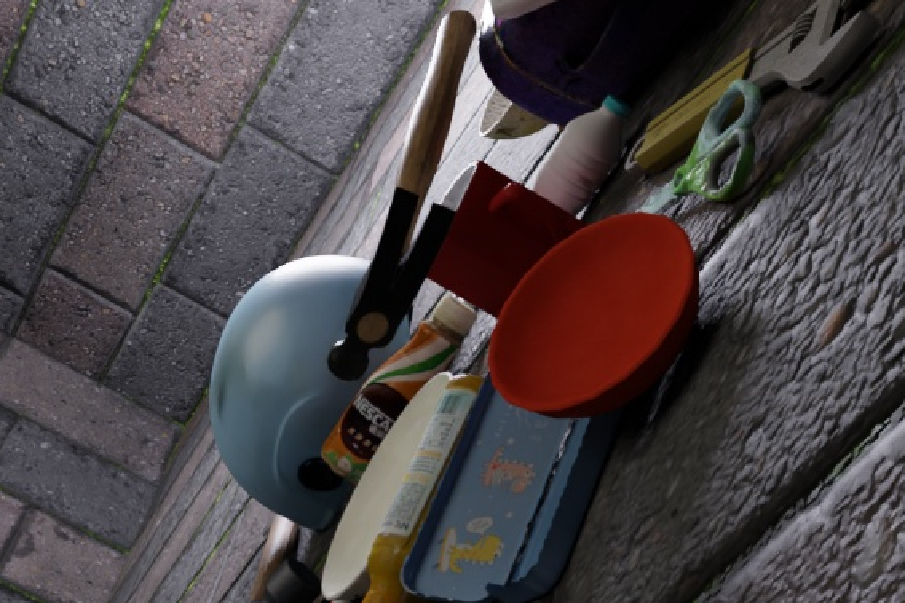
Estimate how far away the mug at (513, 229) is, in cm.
96.7
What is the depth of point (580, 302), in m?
0.73
